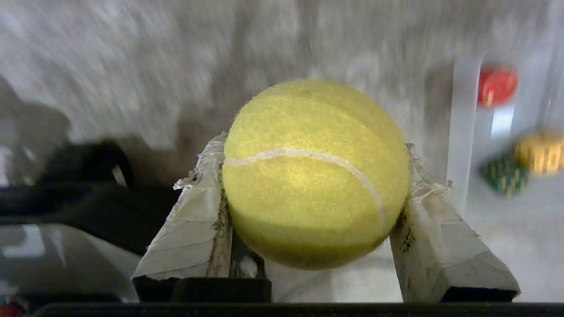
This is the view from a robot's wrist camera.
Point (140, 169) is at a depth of 524 millimetres.
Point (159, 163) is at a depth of 517 millimetres.
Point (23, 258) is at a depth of 277 millimetres.
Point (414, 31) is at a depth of 407 millimetres.
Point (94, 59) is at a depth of 440 millimetres.
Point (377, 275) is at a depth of 618 millimetres.
